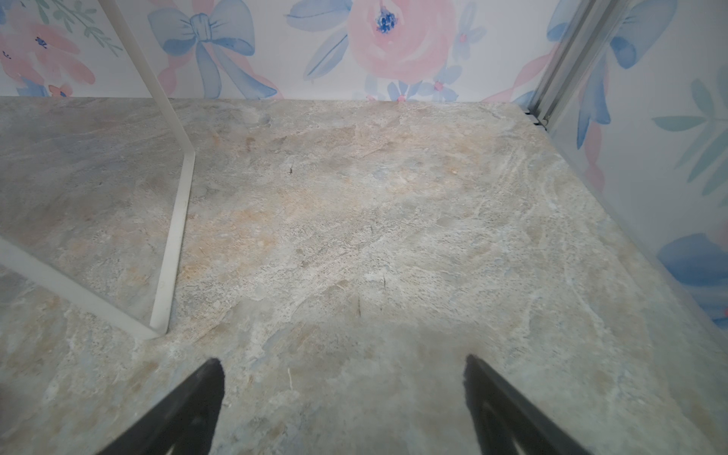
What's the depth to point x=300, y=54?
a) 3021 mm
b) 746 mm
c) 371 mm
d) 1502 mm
c
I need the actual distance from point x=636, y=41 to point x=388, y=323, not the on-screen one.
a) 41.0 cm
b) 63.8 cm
a
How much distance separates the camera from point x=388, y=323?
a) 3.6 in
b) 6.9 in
b
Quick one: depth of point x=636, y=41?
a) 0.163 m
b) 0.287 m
b
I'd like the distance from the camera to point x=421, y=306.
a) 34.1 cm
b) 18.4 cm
b
